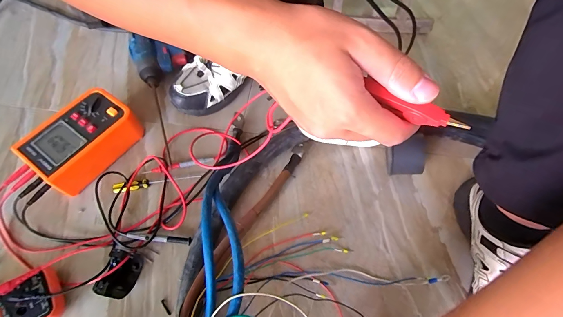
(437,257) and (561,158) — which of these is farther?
(437,257)

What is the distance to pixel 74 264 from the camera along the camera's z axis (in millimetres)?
429

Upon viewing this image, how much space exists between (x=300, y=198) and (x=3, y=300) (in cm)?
41.0

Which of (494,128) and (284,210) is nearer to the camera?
(494,128)

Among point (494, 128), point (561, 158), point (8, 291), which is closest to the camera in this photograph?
point (561, 158)

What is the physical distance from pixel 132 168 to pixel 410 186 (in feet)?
1.529

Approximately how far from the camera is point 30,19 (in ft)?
2.327

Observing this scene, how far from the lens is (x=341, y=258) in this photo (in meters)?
0.430

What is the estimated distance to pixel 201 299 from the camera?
345mm

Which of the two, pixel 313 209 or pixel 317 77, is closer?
pixel 317 77

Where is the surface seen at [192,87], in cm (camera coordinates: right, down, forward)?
(-15.4, -12.2, 51.3)

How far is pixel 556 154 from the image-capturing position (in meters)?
0.232

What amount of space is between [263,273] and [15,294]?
1.028 feet

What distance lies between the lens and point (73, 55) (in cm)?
63.8

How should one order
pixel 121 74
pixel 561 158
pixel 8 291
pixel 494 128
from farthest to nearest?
1. pixel 121 74
2. pixel 8 291
3. pixel 494 128
4. pixel 561 158

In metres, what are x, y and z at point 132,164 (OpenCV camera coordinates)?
(-0.255, 0.010, 0.509)

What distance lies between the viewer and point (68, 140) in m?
0.463

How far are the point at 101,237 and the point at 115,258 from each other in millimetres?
58

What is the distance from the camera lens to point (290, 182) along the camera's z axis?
0.488 m

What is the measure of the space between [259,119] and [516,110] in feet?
1.266

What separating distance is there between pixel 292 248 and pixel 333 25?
0.333m

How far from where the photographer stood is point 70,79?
1.996ft

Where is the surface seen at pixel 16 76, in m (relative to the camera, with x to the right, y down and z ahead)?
(-0.541, -0.168, 0.607)
